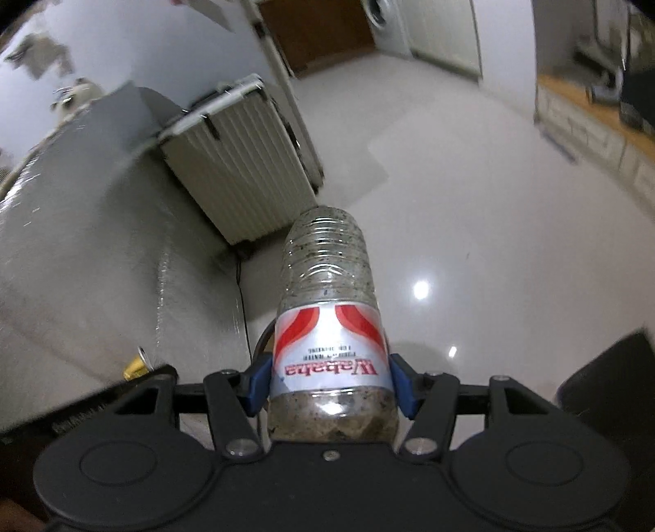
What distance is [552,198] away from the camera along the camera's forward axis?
0.82 meters

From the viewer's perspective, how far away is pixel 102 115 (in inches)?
17.94

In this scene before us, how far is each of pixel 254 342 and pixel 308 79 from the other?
228.9 cm

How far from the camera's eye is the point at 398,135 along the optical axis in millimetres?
1246

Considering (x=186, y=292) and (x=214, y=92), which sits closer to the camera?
(x=186, y=292)

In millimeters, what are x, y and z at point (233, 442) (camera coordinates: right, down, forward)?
(-22, 34, 57)

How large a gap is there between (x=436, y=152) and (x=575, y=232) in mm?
636

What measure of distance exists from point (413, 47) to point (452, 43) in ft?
1.80

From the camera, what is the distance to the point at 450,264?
817 mm

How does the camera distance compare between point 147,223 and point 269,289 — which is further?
point 269,289

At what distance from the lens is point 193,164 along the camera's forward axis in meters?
0.75

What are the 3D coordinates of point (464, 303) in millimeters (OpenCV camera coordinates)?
(339, 51, 742)

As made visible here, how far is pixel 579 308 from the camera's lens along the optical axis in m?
0.62

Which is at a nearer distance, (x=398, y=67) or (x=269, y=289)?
(x=269, y=289)

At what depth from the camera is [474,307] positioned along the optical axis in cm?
72.8

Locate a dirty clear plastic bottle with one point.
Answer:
[330,323]

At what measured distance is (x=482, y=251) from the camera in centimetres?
80.7

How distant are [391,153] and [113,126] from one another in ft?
3.39
